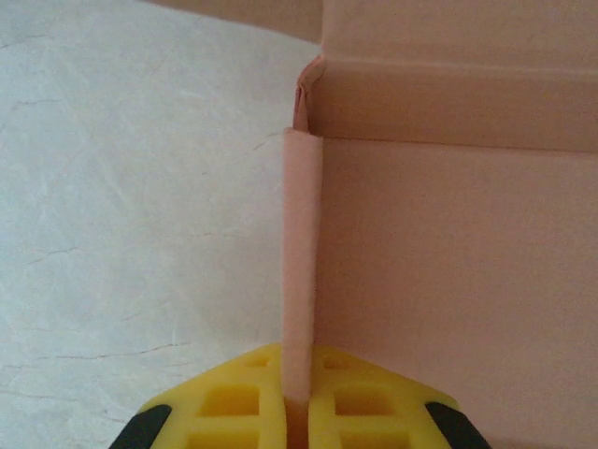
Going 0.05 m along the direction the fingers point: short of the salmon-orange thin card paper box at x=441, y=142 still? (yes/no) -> No
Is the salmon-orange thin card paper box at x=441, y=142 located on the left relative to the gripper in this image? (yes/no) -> No
